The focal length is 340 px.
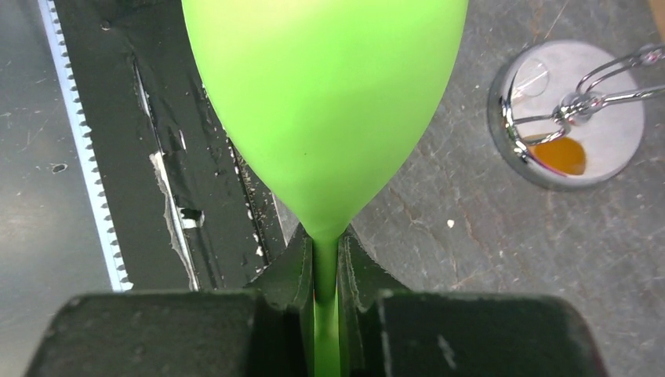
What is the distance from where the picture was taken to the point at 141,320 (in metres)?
0.032

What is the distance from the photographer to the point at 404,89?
8.0 centimetres

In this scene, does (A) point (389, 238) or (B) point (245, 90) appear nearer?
(B) point (245, 90)

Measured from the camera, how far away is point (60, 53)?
299 millimetres

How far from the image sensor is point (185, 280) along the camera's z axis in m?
0.285

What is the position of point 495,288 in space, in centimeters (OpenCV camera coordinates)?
(15.0, 9.0, 30.8)

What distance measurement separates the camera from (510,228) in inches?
12.42

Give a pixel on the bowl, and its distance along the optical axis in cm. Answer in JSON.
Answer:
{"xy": [329, 102], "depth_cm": 7.7}

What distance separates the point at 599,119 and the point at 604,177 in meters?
0.054

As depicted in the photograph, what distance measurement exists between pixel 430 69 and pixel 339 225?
54 millimetres

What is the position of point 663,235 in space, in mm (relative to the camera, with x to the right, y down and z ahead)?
(322, 44, 326)

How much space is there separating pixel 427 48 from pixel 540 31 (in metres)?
0.349

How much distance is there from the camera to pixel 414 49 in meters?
0.076

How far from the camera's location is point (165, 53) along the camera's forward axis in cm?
30.7

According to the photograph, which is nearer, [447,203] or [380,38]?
[380,38]

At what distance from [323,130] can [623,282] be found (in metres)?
0.379

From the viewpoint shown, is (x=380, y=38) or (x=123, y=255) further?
(x=123, y=255)

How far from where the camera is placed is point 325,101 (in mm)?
77
